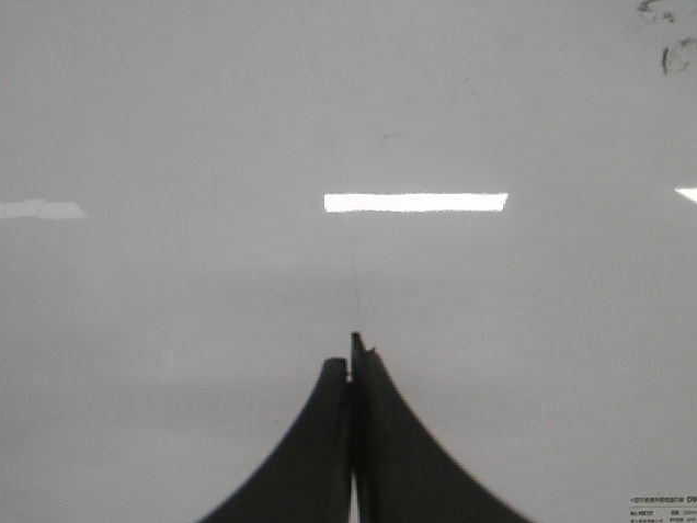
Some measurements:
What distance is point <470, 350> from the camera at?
roughly 31.8 centimeters
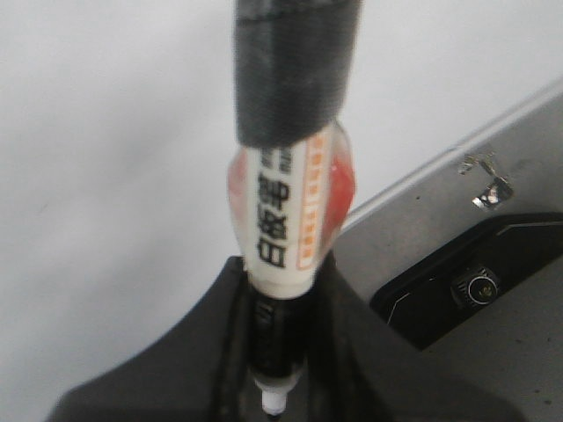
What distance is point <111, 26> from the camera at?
roughly 15.2 centimeters
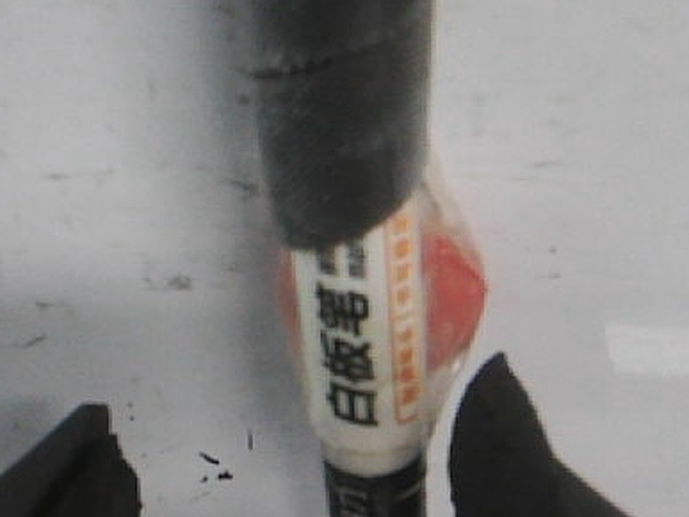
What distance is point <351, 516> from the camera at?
roughly 12.1 centimeters
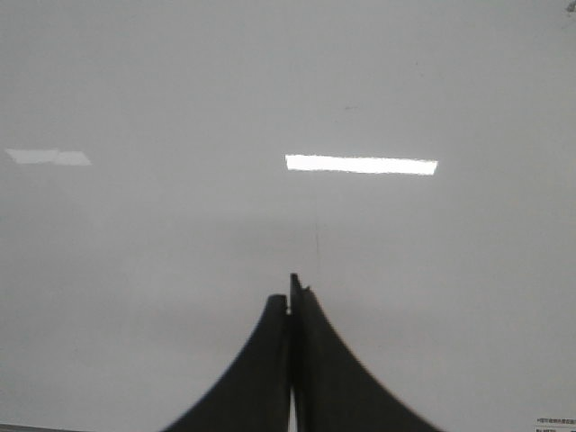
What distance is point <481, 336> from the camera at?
roughly 31.7 centimeters
